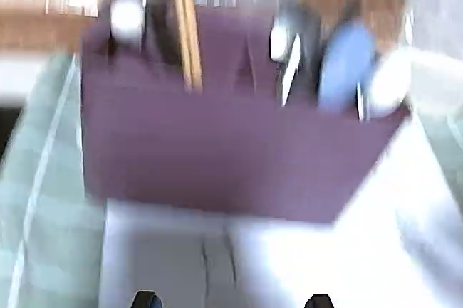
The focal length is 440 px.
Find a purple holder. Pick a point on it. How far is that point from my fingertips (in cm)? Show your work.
Where the fingertips would meet: pixel (228, 304), depth ≈ 13.1 cm
Purple holder: pixel (219, 149), depth ≈ 24.5 cm
Ahead = object depth - fingertip depth = 24.5 - 13.1 = 11.4 cm
Right of the fingertips ≈ -0.6 cm
Down from the fingertips ≈ -5.8 cm
Straight-line distance = √(ahead² + right² + down²) = √(11.4² + (-0.6)² + (-5.8)²) = 12.8 cm
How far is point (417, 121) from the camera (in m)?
0.436
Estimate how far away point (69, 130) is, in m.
0.304
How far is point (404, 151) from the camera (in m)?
0.398
